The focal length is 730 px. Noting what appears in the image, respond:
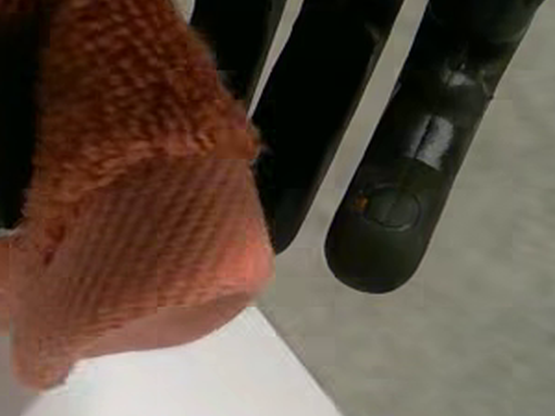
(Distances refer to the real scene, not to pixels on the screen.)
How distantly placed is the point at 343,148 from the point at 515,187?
0.486 ft

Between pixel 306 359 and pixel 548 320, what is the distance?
0.222 m

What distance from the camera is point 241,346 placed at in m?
0.650

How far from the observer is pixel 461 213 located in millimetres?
681

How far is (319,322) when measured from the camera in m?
0.732

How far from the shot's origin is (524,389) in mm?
708

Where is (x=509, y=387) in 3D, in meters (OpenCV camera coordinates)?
(0.213, 0.168, 0.710)

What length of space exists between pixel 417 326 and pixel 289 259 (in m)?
0.135

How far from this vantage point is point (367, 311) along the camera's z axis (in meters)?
0.719

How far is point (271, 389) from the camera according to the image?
64.8 cm

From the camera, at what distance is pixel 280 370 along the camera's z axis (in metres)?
0.686

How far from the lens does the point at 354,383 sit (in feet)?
2.429

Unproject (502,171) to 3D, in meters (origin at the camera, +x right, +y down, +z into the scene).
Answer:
(0.188, -0.030, 0.666)

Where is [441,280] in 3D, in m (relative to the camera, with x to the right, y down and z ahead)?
(0.147, 0.067, 0.699)

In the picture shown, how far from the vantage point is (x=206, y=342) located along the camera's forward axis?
23.53 inches
